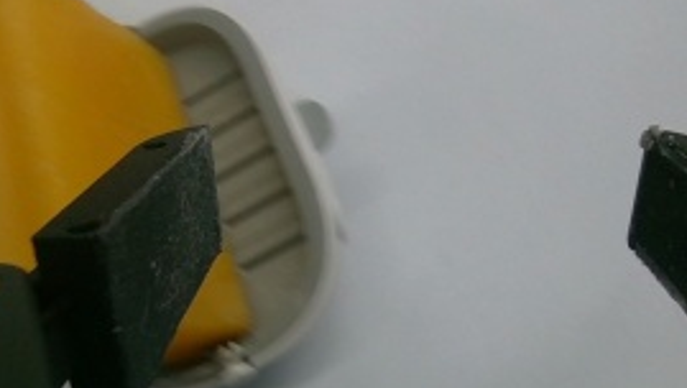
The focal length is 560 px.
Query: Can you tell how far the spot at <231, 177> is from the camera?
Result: 19.9 cm.
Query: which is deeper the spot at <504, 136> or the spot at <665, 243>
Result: The spot at <504, 136>.
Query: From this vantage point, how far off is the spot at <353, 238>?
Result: 23.0 cm.
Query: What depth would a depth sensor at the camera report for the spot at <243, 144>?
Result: 20.2 cm.
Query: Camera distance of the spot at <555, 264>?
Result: 23.5 cm.
